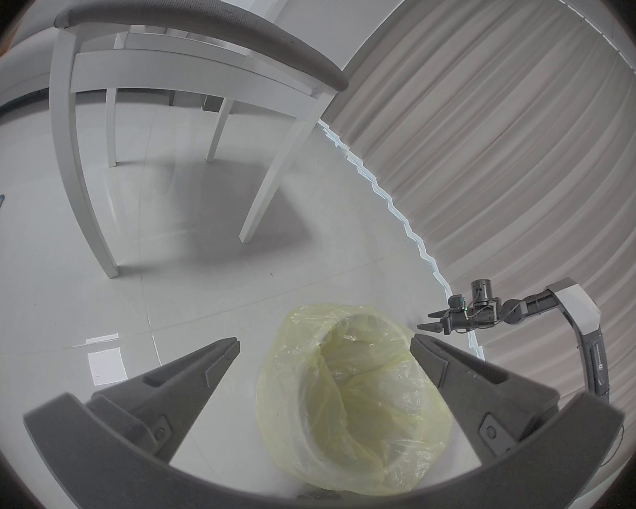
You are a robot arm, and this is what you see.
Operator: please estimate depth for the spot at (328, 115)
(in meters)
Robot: 1.649
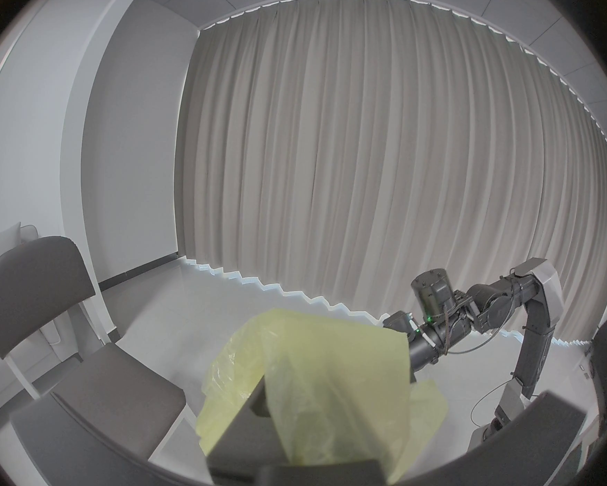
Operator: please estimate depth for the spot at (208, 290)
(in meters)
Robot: 1.436
